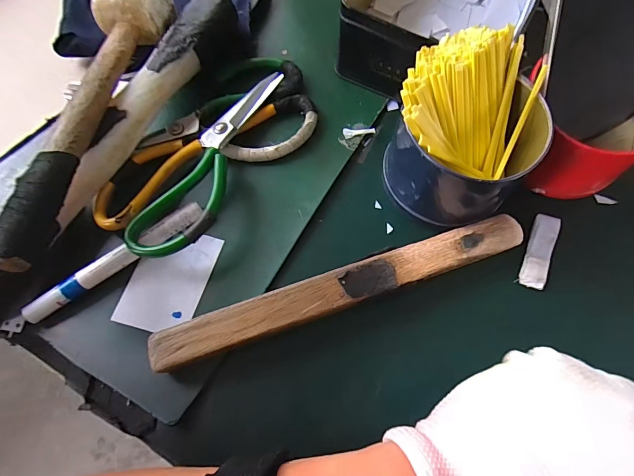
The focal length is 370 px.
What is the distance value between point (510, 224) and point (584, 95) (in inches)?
5.37

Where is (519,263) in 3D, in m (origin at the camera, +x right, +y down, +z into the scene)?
(0.157, 0.020, 0.285)

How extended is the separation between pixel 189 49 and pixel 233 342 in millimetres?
246

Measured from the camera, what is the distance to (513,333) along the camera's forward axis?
0.28 metres

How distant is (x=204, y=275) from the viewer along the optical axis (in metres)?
0.29

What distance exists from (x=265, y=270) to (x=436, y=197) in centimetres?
14.3

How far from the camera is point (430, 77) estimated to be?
0.24 m

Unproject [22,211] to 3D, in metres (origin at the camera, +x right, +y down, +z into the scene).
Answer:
(-0.183, -0.017, 0.233)

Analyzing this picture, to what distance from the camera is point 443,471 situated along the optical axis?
0.444ft

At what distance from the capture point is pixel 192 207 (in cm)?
29.6

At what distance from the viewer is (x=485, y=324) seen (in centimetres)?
27.8

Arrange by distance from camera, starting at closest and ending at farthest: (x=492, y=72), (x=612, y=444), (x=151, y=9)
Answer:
(x=612, y=444) → (x=492, y=72) → (x=151, y=9)

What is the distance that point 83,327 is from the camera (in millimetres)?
278

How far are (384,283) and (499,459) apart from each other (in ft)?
0.45

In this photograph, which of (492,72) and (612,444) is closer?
(612,444)

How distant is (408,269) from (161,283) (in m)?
0.19

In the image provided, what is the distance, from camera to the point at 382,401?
251 millimetres

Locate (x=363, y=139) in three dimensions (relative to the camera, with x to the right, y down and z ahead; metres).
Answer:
(0.041, -0.086, 0.328)

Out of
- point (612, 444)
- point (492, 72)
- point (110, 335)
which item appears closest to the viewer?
point (612, 444)

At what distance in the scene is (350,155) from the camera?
0.32 m

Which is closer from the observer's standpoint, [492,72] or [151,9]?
[492,72]

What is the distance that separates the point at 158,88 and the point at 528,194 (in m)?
0.32

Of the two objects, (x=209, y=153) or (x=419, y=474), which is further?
(x=209, y=153)
